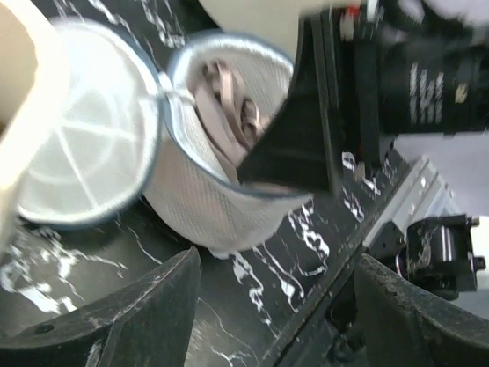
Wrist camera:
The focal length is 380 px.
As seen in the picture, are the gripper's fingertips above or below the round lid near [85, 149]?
below
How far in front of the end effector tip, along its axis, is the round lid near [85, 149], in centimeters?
14.0 centimeters
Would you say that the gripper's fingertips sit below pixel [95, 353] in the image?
no
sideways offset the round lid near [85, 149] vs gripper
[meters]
0.147 meters left
